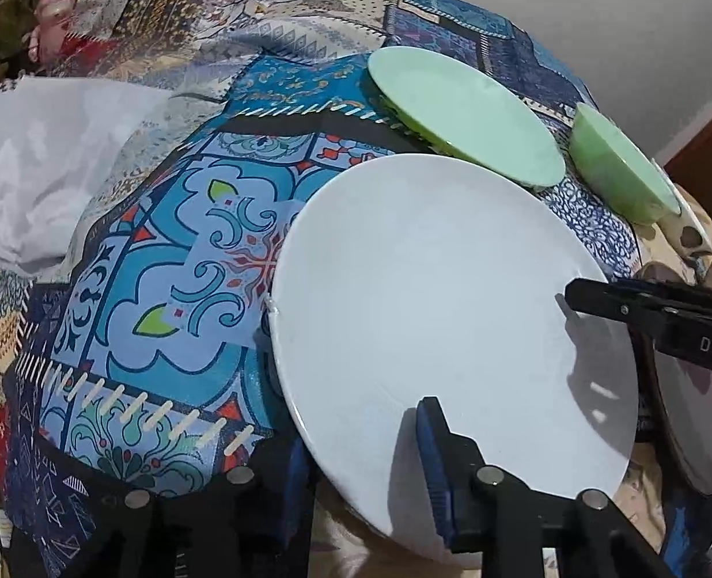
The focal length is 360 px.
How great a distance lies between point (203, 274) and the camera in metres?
0.136

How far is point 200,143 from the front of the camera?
0.195 m

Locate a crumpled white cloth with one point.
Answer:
[23, 167]

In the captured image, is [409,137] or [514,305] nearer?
[514,305]

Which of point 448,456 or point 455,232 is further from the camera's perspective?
point 455,232

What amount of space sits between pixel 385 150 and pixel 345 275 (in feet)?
0.341

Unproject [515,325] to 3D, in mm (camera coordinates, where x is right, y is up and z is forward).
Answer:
(76, -17, 157)

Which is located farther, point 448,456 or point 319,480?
point 319,480

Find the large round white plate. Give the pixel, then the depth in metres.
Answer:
(443,316), 0.146 metres

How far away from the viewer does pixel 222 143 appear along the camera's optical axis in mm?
190

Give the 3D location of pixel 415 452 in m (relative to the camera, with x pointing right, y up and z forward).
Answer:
(0.019, -0.054, 0.107)

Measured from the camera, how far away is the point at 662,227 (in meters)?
0.290

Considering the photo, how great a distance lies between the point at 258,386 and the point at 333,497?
0.046 m

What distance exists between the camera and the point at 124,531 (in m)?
0.049

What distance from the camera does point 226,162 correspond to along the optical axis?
17.7 cm

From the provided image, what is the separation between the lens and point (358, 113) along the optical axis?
0.215 metres

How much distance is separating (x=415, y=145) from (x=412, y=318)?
0.413 feet

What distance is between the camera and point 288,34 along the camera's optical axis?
36.8 centimetres

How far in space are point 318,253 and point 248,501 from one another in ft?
0.289

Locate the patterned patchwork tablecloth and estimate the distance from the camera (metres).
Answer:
(150, 293), 0.125 metres
